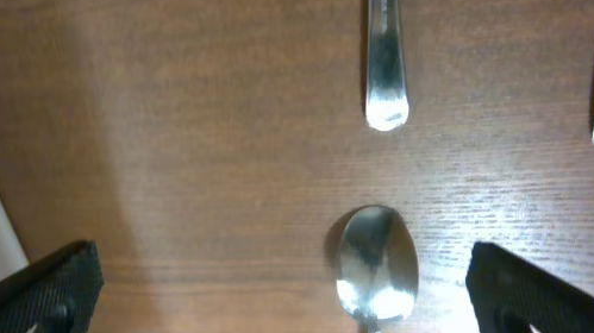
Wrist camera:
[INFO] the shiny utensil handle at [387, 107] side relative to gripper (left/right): right
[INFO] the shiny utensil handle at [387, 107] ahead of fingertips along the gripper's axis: 3.6in
